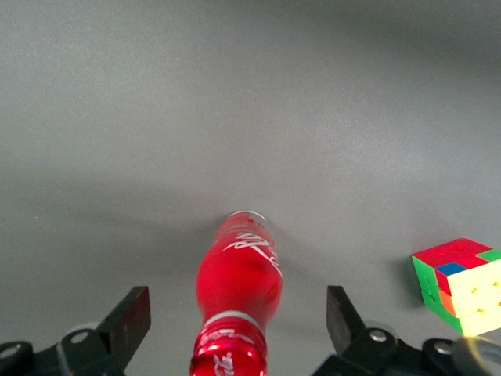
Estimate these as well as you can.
> A gripper sweeps horizontally across the image from the right edge to the left edge. Which does it pass first, the puzzle cube at (458, 272) or the bottle at (239, 278)?
The puzzle cube.
> With pixel columns counted from the left edge, is the puzzle cube at (458, 272)'s column minus the centre column positive or negative?
Positive.
> In a depth map coloured red for near and blue for far, would the puzzle cube at (458, 272) be redder than the bottle at (239, 278)?
No.
